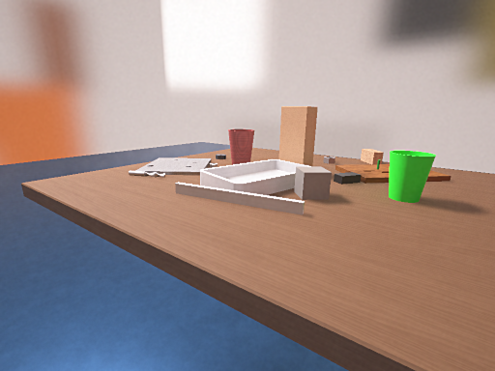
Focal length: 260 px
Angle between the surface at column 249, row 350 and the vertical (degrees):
90
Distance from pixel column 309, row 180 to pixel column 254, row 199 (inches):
4
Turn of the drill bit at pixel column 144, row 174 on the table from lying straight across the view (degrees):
12
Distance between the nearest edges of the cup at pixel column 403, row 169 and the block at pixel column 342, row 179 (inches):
3
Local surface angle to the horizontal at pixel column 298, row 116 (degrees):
90
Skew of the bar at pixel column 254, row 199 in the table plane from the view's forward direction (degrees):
66
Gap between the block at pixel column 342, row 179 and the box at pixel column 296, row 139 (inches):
3
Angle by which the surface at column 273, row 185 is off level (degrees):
90
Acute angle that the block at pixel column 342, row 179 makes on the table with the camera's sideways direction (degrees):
21
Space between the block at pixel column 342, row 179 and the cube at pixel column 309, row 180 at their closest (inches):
3
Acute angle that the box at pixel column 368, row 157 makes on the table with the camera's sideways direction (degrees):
87
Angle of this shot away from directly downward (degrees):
74
